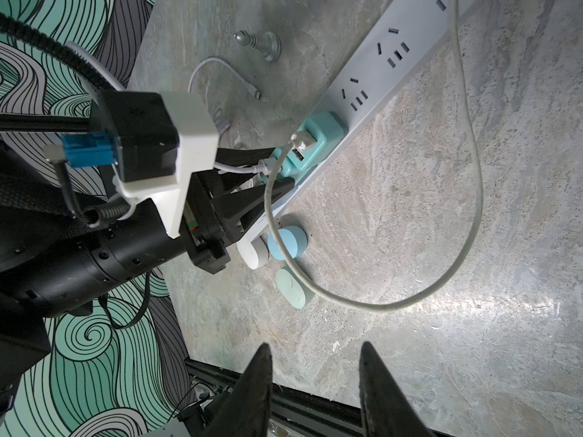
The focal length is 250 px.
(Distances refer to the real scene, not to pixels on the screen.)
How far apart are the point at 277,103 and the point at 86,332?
2.467 ft

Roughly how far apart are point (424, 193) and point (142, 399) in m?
0.893

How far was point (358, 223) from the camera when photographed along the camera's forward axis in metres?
0.274

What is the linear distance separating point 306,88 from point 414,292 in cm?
24.3

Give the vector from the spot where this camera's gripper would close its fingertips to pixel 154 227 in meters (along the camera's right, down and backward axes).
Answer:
(-0.119, -0.043, -0.115)

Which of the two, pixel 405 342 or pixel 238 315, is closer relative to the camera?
pixel 405 342

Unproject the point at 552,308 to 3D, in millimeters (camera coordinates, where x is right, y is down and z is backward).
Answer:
(201, 65, -173)

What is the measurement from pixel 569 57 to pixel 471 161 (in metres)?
0.078

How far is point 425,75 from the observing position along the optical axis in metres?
0.201

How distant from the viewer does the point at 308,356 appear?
38.2 centimetres

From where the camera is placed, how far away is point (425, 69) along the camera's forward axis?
0.200 metres

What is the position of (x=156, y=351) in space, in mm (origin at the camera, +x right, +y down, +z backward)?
(-397, 367, -765)

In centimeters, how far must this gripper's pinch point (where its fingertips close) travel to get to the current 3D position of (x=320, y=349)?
29.6

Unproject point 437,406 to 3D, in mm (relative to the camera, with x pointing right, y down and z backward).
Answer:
(157, 188, -253)

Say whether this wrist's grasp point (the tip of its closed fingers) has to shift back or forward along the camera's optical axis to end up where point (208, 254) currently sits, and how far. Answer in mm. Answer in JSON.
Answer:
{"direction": "forward", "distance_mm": 119}

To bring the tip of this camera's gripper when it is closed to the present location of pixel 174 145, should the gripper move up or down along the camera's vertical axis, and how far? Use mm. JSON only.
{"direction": "up", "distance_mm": 88}

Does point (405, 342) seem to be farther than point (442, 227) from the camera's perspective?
Yes

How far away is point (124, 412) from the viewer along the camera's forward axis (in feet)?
2.295

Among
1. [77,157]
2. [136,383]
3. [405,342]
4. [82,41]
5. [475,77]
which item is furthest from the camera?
[136,383]

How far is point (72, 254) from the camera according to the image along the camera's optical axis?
0.197 metres

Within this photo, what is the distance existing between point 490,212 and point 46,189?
0.315m

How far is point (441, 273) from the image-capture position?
0.224 meters

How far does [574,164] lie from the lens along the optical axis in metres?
0.152

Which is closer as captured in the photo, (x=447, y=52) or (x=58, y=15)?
(x=447, y=52)

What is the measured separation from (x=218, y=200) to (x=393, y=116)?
0.578 feet

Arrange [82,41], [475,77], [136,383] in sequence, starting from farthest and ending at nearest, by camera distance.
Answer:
[136,383], [82,41], [475,77]

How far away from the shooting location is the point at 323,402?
0.387 metres
